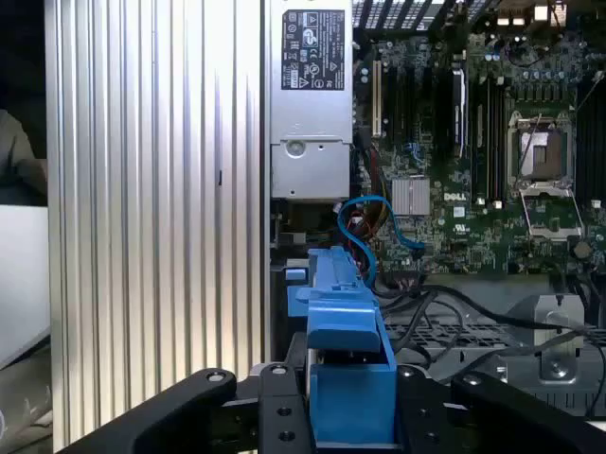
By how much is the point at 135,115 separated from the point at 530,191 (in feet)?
1.592

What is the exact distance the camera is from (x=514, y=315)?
0.399m

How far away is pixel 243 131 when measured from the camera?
466 mm

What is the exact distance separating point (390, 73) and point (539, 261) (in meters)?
0.286

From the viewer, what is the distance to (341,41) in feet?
0.980

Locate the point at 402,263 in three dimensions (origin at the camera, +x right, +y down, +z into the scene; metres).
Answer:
(0.120, 0.037, 0.447)

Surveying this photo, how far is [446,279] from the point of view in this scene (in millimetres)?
461

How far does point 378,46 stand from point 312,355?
425mm

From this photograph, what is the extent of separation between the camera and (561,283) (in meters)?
0.452

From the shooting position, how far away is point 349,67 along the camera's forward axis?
11.76 inches

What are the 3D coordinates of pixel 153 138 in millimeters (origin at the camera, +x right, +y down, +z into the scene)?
(-184, -116, 463)

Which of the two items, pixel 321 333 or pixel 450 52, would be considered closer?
pixel 321 333

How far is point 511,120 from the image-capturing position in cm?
44.1

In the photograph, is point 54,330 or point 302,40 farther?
point 54,330

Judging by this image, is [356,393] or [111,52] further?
[111,52]

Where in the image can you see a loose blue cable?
(368, 256)

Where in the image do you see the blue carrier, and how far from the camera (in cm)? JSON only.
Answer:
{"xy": [347, 322], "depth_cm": 10.6}

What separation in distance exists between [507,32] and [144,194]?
1.555 ft

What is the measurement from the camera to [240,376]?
469 mm
